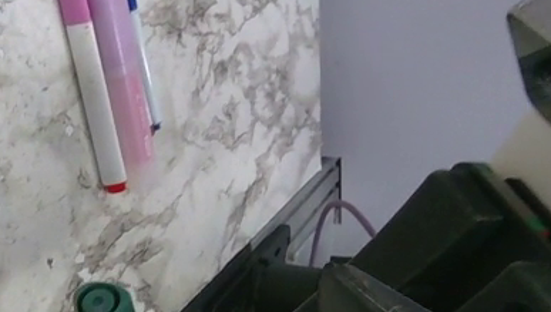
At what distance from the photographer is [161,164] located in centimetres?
39.0

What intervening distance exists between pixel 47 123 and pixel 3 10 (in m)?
0.056

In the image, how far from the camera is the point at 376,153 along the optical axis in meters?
0.807

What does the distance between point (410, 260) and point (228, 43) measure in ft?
1.122

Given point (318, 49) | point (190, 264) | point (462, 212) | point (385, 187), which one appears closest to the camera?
point (462, 212)

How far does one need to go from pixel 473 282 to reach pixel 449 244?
1.3 centimetres

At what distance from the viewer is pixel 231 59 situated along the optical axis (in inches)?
19.44

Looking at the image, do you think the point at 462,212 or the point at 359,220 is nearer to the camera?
the point at 462,212

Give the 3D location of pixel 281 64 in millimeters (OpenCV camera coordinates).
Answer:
(3, -88, 616)

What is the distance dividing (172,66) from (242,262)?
206mm

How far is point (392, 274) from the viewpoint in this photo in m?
0.177

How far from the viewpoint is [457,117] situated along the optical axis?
0.766m

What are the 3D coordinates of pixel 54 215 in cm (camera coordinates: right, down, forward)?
(-10.8, 2.9, 28.8)

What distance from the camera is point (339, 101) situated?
0.803 metres

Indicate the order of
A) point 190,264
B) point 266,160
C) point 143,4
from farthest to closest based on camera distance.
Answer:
1. point 266,160
2. point 190,264
3. point 143,4

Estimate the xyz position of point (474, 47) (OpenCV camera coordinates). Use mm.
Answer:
(216, -118, 738)

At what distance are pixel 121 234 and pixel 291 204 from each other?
339mm

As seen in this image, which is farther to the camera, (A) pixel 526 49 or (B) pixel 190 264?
(B) pixel 190 264

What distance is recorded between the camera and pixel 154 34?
375mm

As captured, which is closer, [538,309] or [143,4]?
[538,309]

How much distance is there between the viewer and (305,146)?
71.6 centimetres

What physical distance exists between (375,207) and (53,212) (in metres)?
0.590

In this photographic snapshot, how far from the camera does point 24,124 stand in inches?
10.44
